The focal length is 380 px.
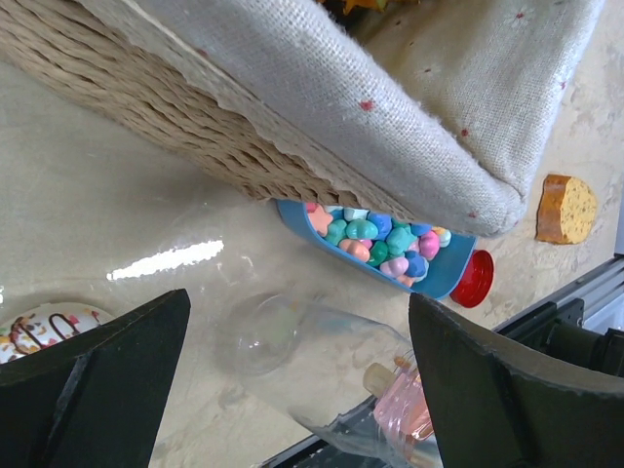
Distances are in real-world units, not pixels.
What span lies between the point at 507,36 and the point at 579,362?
499 millimetres

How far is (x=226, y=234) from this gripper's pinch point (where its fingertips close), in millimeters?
120

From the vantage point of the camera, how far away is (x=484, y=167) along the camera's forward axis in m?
0.115

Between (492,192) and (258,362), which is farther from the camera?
(258,362)

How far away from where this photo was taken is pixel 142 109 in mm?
151

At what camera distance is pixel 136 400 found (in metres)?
0.104

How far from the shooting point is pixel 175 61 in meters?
0.084

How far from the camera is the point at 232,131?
0.138m

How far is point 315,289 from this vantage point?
0.303 m

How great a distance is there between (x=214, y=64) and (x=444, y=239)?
0.991 feet

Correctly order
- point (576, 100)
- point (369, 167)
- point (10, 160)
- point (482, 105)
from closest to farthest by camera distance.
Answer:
1. point (369, 167)
2. point (482, 105)
3. point (10, 160)
4. point (576, 100)

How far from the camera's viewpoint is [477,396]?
0.087m

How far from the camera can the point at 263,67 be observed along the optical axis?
0.070 meters

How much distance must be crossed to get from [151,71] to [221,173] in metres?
0.108

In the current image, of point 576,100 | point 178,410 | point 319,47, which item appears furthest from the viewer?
point 576,100

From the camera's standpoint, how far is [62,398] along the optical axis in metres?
0.073

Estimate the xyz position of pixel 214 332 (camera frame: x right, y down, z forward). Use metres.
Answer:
(-0.071, 0.066, 0.260)

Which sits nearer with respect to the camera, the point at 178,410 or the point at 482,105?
the point at 482,105

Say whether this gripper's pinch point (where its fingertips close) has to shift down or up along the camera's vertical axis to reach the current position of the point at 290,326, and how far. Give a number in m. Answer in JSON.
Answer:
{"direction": "down", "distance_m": 0.044}

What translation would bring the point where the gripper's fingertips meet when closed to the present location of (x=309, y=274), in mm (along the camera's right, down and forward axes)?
(1, 5, 148)

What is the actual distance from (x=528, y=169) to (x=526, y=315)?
0.475 meters

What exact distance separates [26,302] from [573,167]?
610 millimetres

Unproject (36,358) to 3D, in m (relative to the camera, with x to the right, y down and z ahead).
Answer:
(-0.062, 0.027, 0.082)

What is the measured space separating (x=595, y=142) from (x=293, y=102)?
0.624 m

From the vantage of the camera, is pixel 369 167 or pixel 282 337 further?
pixel 282 337

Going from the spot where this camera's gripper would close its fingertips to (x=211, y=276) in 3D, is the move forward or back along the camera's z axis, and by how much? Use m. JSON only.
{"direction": "forward", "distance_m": 0.103}

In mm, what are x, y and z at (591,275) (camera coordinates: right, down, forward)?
(449, 63, 618)
